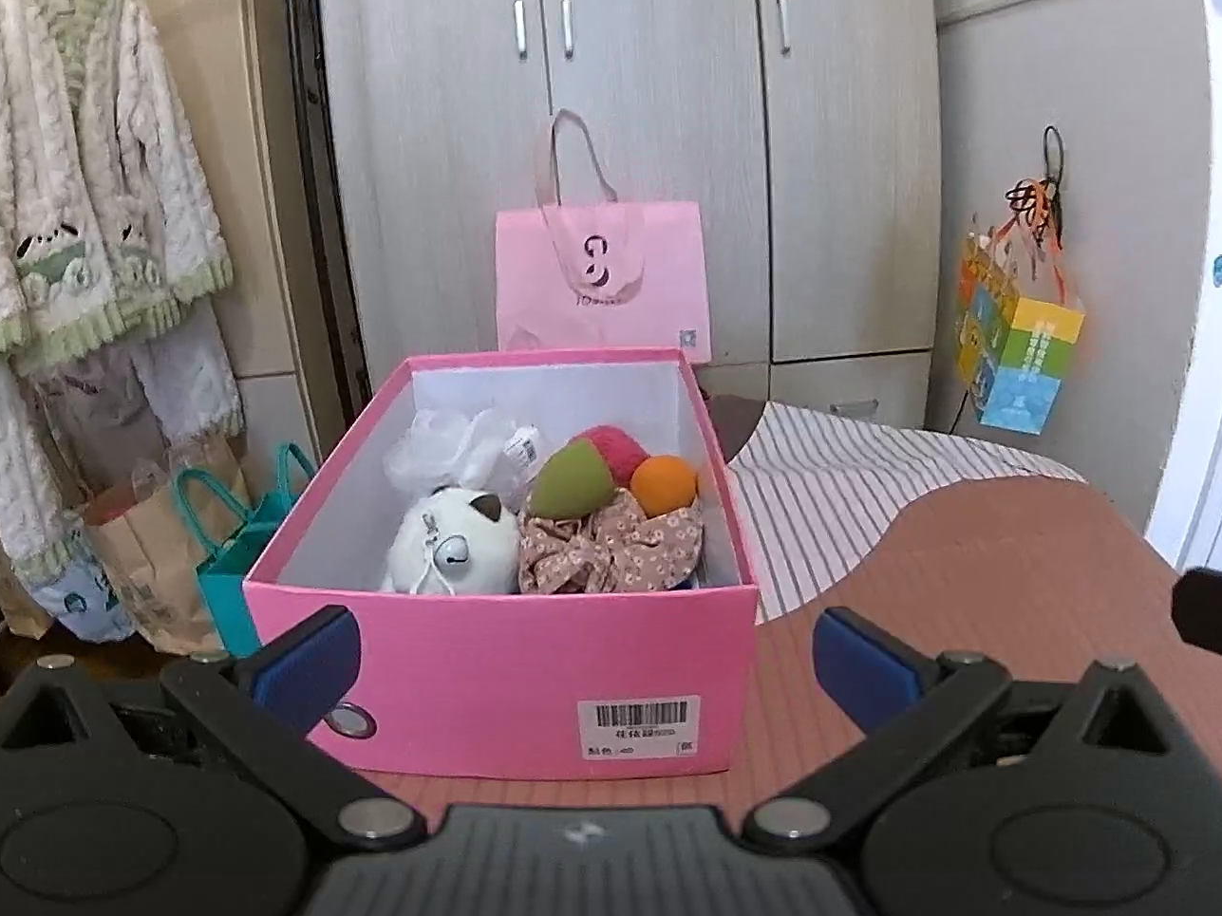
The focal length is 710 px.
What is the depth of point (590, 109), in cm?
102.4
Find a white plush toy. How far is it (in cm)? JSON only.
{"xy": [459, 541], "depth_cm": 36.0}
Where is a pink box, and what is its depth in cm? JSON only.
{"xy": [478, 669], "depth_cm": 26.3}
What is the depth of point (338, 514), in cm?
36.2
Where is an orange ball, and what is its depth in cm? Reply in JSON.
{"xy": [665, 479], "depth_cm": 41.3}
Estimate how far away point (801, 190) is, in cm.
109.8
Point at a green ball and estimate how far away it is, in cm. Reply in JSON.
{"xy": [570, 479], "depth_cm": 40.8}
